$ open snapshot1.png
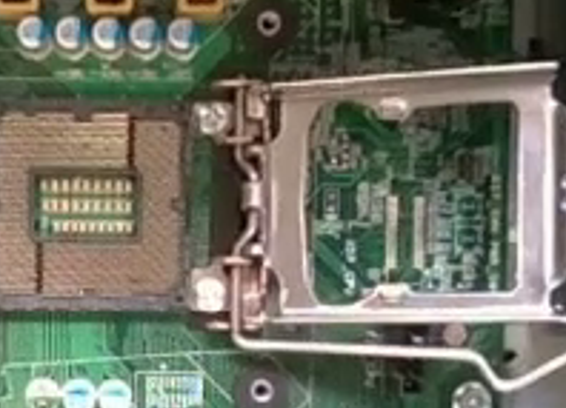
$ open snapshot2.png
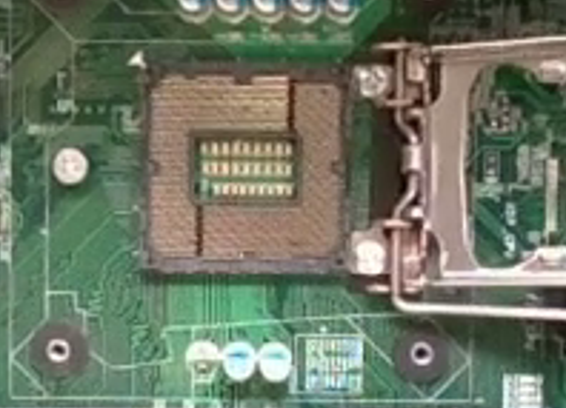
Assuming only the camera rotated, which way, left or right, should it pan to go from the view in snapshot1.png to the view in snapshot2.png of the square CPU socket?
left
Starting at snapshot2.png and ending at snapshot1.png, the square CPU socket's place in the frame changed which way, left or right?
left
